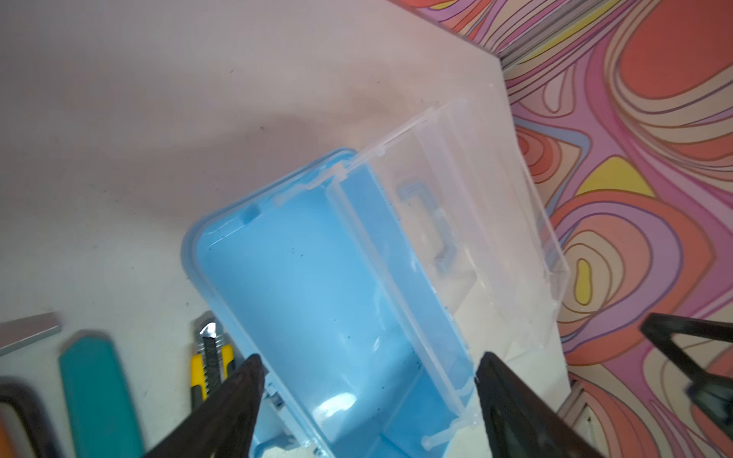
Input: Check: the box near <317, 278> nearer than 0.6 m to camera?
[A] Yes
[B] No
Output: A
Input: Which one is more distant from the lens: the spot at <518, 424> or the spot at <447, 80>?
[A] the spot at <518, 424>
[B] the spot at <447, 80>
Output: B
Input: How much more depth does the spot at <493, 328> have than the spot at <271, 26>?
[A] 0.257 m
[B] 0.077 m
[C] 0.141 m
Output: C
Input: Depth to the spot at <435, 49>, please.
[A] 0.868 m
[B] 3.128 m
[C] 0.457 m
[D] 1.647 m
Output: C
Input: depth check: the spot at <75, 412> vs the spot at <557, 221>, which is farther
[A] the spot at <557, 221>
[B] the spot at <75, 412>
Output: A
